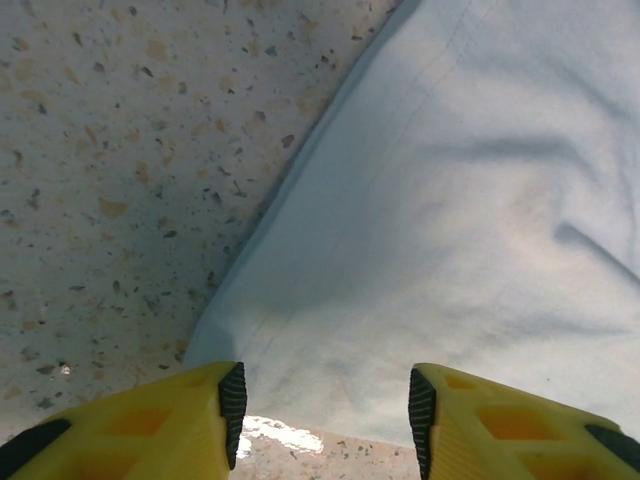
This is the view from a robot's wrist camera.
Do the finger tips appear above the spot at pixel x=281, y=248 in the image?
nope
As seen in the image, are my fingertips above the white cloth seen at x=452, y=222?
nope
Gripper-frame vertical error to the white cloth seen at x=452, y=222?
2.3 cm up
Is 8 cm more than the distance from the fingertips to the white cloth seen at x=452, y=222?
yep
